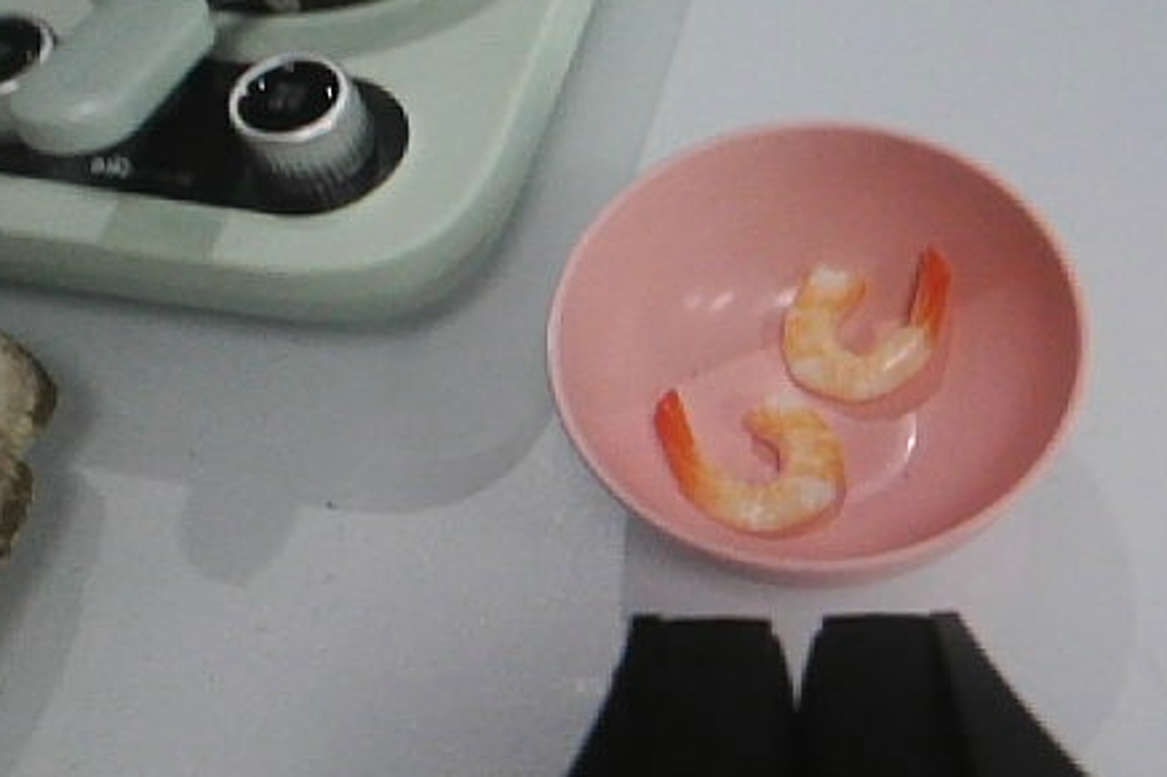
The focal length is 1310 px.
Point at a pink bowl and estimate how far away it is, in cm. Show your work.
Pixel: (682, 279)
Endpoints: (647, 516), (989, 174)
Size in the image = sqrt((989 - 647)**2 + (516 - 174)**2) = 484 px
True size ~ 12.8 cm
Depth = focal length * true size / size in the image = 1310 * 12.8 / 484 = 34.6 cm
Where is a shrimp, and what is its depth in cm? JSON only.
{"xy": [807, 487], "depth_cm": 35.3}
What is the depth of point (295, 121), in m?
0.339
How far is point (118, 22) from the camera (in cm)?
33.6
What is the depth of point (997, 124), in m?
0.436
